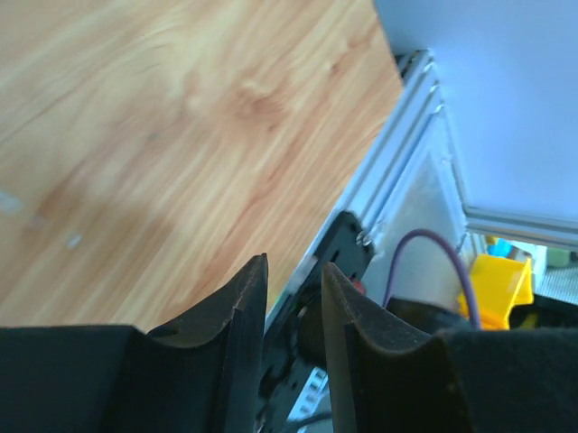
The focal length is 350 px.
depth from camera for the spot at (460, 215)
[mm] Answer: ~547 millimeters
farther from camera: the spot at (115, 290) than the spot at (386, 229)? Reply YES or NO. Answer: NO
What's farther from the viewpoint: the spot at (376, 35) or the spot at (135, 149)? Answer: the spot at (376, 35)
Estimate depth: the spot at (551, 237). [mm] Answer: ~481 millimeters
